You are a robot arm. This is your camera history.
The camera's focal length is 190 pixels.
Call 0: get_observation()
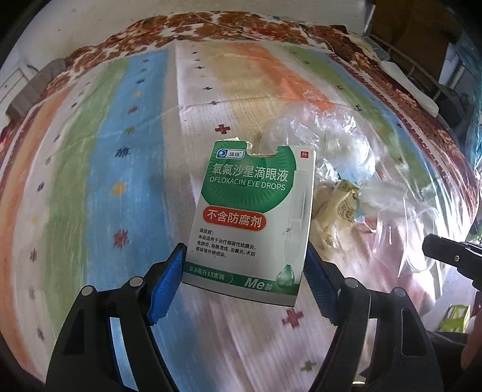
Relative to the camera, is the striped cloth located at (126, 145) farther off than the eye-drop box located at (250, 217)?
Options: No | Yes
Yes
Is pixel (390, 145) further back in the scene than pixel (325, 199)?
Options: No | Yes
Yes
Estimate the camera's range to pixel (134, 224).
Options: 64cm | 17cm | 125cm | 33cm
17cm
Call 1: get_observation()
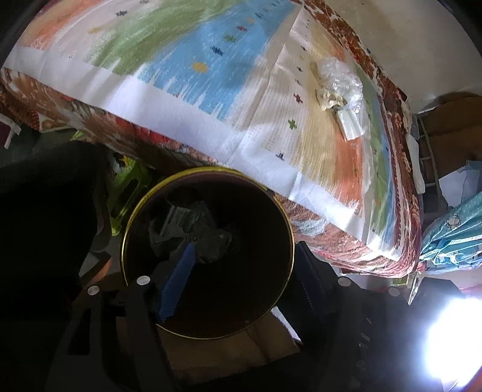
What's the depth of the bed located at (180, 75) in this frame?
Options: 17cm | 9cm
17cm
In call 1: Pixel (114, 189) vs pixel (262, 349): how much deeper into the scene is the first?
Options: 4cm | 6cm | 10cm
10cm
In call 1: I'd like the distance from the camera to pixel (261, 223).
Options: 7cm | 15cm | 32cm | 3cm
32cm
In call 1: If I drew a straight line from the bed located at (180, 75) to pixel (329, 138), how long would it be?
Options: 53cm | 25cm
25cm
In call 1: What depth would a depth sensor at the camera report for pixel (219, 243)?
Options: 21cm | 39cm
39cm
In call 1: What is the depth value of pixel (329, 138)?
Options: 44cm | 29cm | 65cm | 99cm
29cm
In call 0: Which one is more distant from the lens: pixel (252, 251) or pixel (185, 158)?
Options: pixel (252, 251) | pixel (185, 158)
pixel (185, 158)
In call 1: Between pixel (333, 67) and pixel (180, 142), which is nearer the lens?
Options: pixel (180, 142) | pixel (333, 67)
pixel (180, 142)
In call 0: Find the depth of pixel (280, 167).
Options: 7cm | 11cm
11cm
